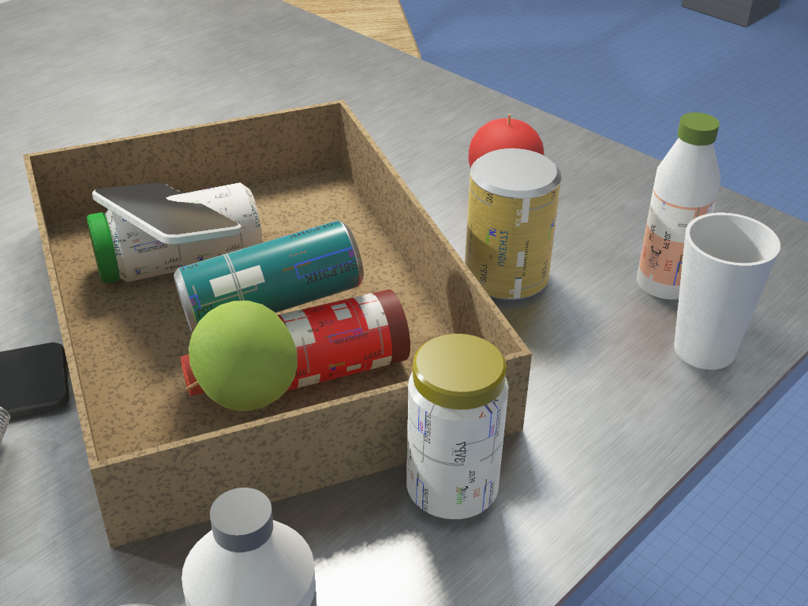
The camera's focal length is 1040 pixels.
From where the camera stands, is the jar at (456, 425) or the surface at (225, 134) closer? Use a full sentence.

Comparing the jar at (456, 425) with the surface at (225, 134), the nearer to the camera is the jar at (456, 425).

The surface at (485, 148) vs the surface at (144, 589): is the first one nearer the camera? True or false?

False.

Checking: how far is the can at (512, 222) from the surface at (144, 589)? Use a full sentence.

As the crow flies, the can at (512, 222) to the surface at (144, 589) is 393 millimetres.

Tell me how far into the scene the bottle at (678, 203) sits, measured from the camera. Use a full sentence.

The depth of the bottle at (678, 203) is 832 millimetres.

Is the surface at (130, 395) set back farther from the camera than the surface at (84, 267)? True or false?

False.

The can at (512, 222) nearer to the lens than the surface at (536, 30)? True or false?

True.

The phone at (166, 214) — depth? Use a full sentence.

The depth of the phone at (166, 214) is 842 millimetres.

Where along the depth axis is the surface at (75, 10), counting from the camera? Use a full sentence.

Relative to the camera, the surface at (75, 10) sits at a depth of 1355 millimetres.

